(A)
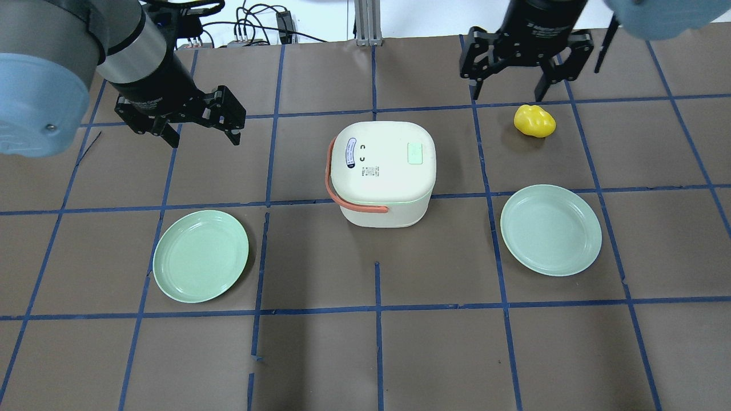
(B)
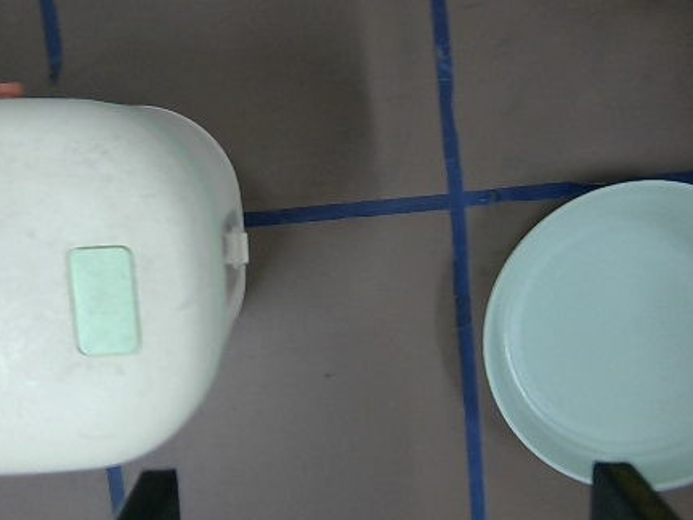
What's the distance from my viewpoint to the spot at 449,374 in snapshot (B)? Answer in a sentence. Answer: The camera sees the spot at 449,374 in snapshot (B) at a depth of 0.502 meters.
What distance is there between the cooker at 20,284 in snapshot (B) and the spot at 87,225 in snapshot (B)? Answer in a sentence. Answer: As the crow flies, the cooker at 20,284 in snapshot (B) to the spot at 87,225 in snapshot (B) is 0.037 meters.
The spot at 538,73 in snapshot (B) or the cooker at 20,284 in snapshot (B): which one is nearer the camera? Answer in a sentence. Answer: Of the cooker at 20,284 in snapshot (B) and the spot at 538,73 in snapshot (B), the one nearer the lens is the cooker at 20,284 in snapshot (B).
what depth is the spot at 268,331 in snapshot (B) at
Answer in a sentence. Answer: The camera sees the spot at 268,331 in snapshot (B) at a depth of 0.496 meters.
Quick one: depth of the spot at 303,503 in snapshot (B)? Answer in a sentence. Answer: The spot at 303,503 in snapshot (B) lies at roughly 0.522 meters from the camera.
